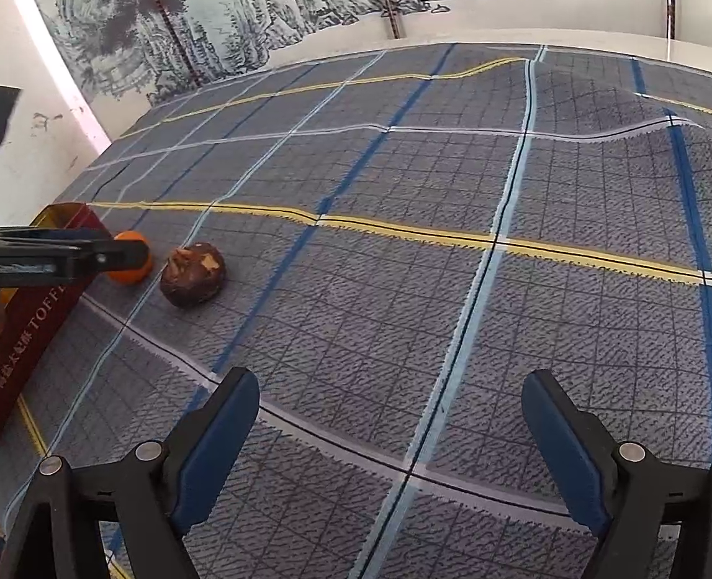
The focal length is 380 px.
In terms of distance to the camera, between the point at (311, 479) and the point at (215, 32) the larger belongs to the point at (215, 32).
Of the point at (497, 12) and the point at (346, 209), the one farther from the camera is the point at (497, 12).
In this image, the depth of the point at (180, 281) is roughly 19.3cm.
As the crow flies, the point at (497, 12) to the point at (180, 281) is 61.7cm.
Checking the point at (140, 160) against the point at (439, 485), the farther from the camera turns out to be the point at (140, 160).
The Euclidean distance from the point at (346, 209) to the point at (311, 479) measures 14.9cm.
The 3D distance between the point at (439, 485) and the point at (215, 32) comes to 88.8cm.
